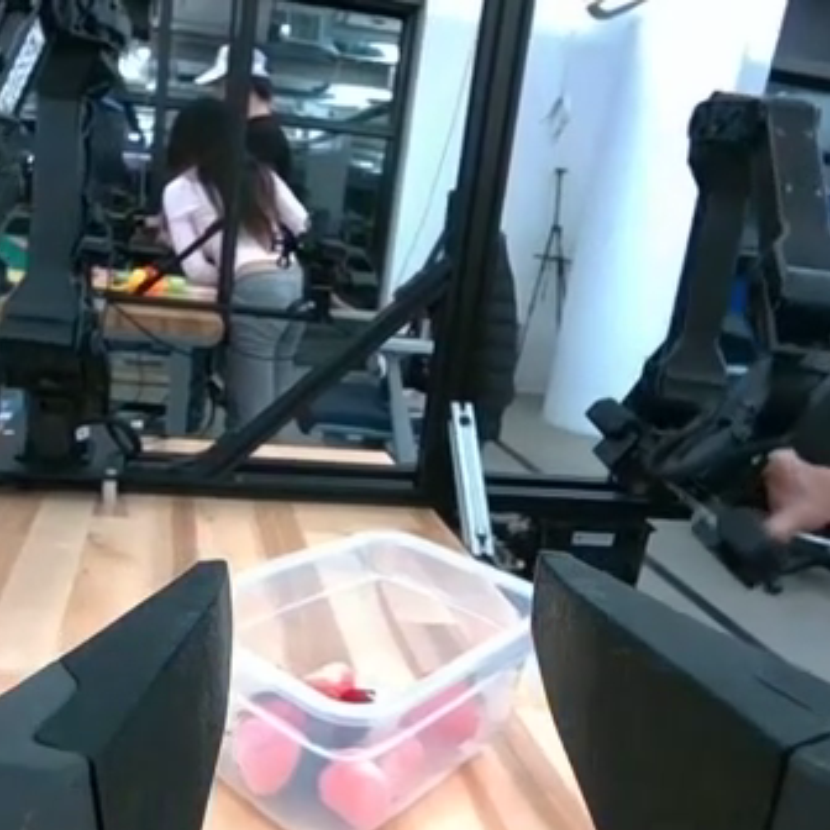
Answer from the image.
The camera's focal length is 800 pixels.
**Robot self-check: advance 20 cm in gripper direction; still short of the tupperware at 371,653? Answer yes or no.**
yes

